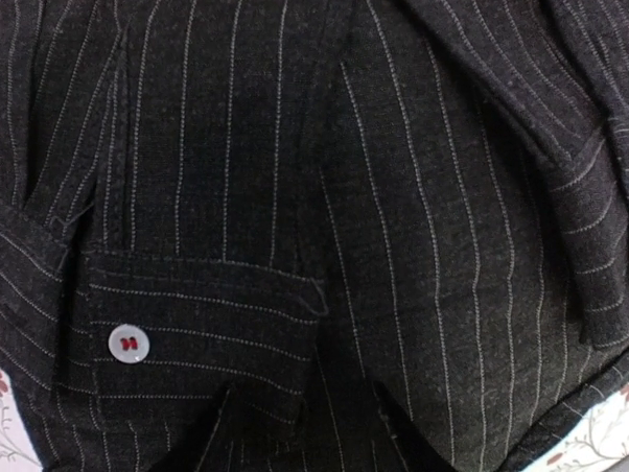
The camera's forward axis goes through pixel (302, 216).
What translation, in mm, carries the fingertip point onto the small white button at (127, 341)? Express it along the camera axes: x forward, y right, z up.
=> (-13, -45, 20)
